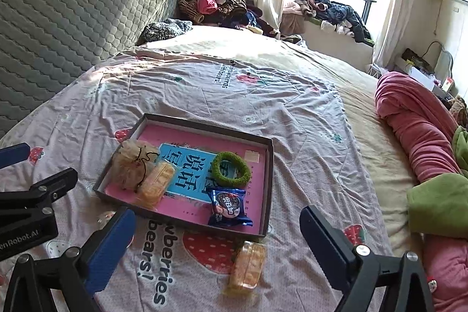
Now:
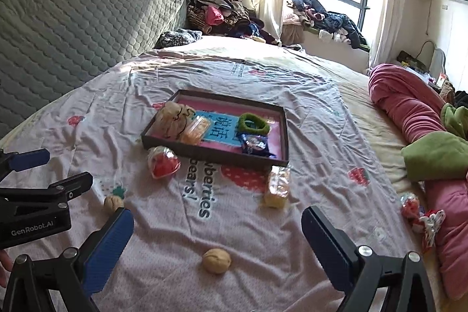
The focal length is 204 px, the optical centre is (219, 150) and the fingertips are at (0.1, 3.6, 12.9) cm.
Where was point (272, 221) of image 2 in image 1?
out of view
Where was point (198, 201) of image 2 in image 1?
[154, 282]
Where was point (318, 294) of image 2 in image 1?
out of view
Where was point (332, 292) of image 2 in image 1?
out of view
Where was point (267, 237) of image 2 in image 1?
out of view
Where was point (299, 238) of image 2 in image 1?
out of view
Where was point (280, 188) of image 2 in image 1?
[249, 277]
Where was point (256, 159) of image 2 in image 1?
[225, 232]
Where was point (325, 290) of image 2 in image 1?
out of view
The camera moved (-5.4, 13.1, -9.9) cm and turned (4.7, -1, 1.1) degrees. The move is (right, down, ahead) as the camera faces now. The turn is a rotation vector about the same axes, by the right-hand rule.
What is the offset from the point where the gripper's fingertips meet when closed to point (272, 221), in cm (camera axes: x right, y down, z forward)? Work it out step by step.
Match in image 1: out of view, so can't triangulate
Estimated depth ≈ 29.6 cm
Right of the camera ≈ 8.4 cm
Down from the camera ≈ 11.1 cm
From the fingertips = (right, down, depth) - fingertips = (8.4, 11.1, 29.6) - (0.1, 3.6, 12.9) = (8.3, 7.5, 16.7) cm
Between the fingers? no
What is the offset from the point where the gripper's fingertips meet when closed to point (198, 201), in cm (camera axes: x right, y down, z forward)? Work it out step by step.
Match in image 1: (154, 282)
Lens distortion: too large to triangulate
Estimated depth ≈ 32.6 cm
Right of the camera ≈ -3.4 cm
Down from the camera ≈ 8.5 cm
From the fingertips = (right, down, depth) - fingertips = (-3.4, 8.5, 32.6) - (0.1, 3.6, 12.9) = (-3.5, 4.9, 19.7) cm
Between the fingers? no
